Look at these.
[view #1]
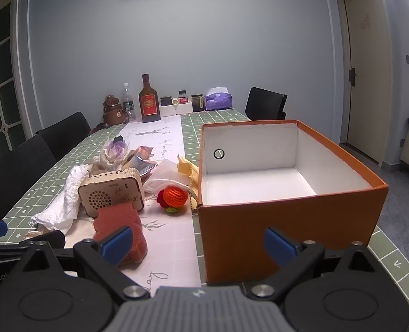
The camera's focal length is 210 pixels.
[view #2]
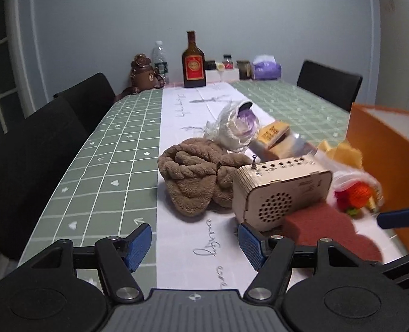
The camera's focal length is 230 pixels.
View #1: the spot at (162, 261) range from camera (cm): 27
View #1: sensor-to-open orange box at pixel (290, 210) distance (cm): 19
